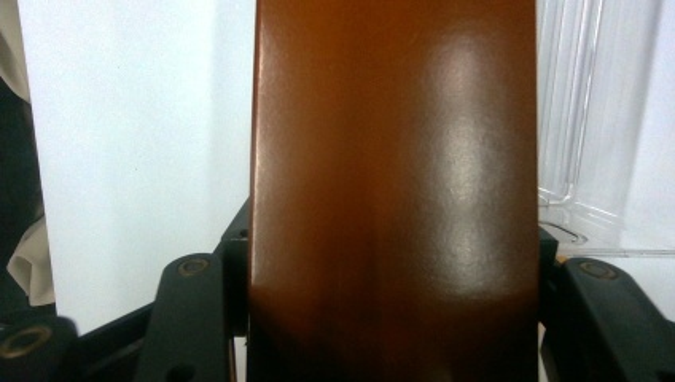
What is the depth value of the brown box at (394, 183)?
~7.0 centimeters

How much distance separates the camera from the spot at pixel (550, 204)?
~20.3 centimeters

Is the spot at pixel (70, 188) nearer to the point the photo was taken from than the spot at pixel (392, 336)? Return a boolean.
false

